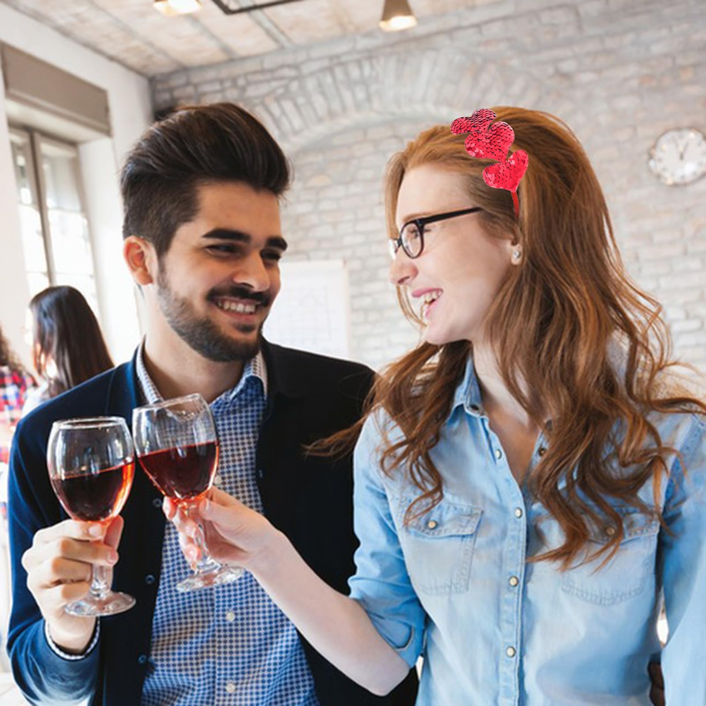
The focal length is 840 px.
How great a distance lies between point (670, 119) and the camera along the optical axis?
530cm

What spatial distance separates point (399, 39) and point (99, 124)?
214 centimetres

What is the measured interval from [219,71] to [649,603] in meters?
5.82

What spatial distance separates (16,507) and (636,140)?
4.84 m

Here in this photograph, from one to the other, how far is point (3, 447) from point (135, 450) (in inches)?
113

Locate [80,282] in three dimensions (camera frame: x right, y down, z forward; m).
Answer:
(-1.90, -0.49, 5.82)

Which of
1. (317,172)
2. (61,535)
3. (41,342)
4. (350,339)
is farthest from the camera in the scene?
(317,172)

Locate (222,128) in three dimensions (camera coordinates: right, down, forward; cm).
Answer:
(-25, -44, 163)

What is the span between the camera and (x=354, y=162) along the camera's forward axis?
257 inches

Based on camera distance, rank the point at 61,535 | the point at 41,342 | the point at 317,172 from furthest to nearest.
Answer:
the point at 317,172, the point at 41,342, the point at 61,535

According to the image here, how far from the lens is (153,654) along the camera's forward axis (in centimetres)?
142

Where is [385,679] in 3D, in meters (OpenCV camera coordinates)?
(0.05, 0.53, 1.35)

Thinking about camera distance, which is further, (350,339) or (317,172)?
(317,172)

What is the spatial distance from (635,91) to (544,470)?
15.6 ft

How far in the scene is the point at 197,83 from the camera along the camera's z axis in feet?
20.8

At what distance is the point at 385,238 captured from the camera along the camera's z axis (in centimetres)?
630

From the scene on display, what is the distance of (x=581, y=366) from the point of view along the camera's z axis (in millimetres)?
1265

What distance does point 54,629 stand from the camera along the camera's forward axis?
1284 mm

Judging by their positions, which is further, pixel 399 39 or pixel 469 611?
pixel 399 39

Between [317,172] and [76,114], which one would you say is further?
[317,172]

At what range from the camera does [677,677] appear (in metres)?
1.13

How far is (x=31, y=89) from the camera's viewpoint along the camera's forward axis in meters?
4.97

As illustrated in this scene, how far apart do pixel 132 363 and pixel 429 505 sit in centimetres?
68
